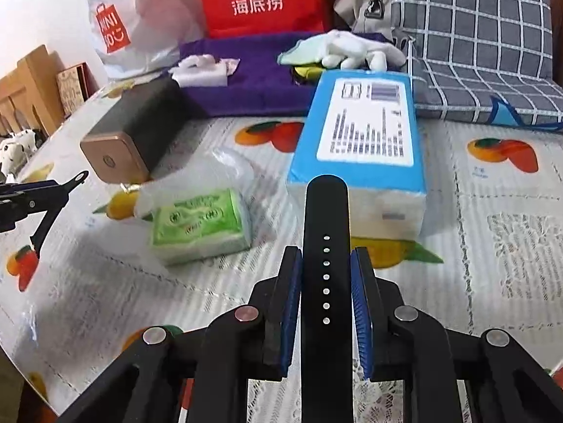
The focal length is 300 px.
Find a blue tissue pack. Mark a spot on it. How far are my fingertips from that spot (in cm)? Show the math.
Where the fingertips would meet: pixel (328, 261), depth ≈ 12.9 cm
Blue tissue pack: pixel (359, 136), depth ≈ 21.0 cm
Ahead = object depth − fingertip depth = 21.0 − 12.9 = 8.1 cm
Right of the fingertips ≈ 2.2 cm
Down from the fingertips ≈ -6.6 cm
Total distance = √(ahead² + right² + down²) = √(8.1² + 2.2² + (-6.6)²) = 10.7 cm
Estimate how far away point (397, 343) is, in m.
0.07
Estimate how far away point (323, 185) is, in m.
0.15
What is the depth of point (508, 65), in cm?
37.2
